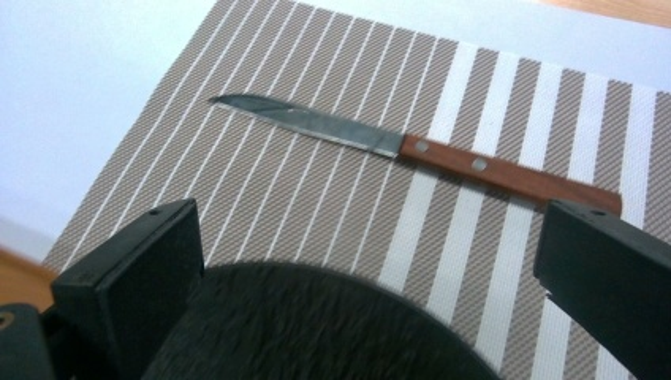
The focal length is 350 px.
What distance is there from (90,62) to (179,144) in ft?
0.284

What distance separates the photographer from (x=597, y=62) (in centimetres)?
18.4

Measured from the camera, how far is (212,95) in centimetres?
19.1

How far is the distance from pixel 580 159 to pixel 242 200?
0.164 metres

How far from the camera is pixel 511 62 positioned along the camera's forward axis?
187 mm

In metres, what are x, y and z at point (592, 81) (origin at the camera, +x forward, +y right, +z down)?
(0.180, 0.136, -0.057)

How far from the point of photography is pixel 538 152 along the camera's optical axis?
0.547 feet

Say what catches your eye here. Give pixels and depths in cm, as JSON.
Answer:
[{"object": "knife", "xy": [412, 146], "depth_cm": 16.1}, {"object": "striped placemat", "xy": [303, 197], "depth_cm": 16.6}, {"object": "black plate", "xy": [317, 325], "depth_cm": 12.8}]

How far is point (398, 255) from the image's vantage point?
6.02 inches

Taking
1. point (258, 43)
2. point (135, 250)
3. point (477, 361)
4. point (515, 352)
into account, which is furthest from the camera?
point (258, 43)

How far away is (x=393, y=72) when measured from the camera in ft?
0.620

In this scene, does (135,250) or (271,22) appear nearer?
(135,250)

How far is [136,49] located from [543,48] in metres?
0.236

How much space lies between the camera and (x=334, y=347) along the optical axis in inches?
4.99

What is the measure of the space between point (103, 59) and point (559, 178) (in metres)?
0.255

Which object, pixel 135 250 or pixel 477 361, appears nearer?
pixel 135 250

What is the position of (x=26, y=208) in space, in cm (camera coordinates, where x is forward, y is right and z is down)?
(17.3, -15.6, 0.9)

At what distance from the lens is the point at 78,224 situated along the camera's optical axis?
0.168m
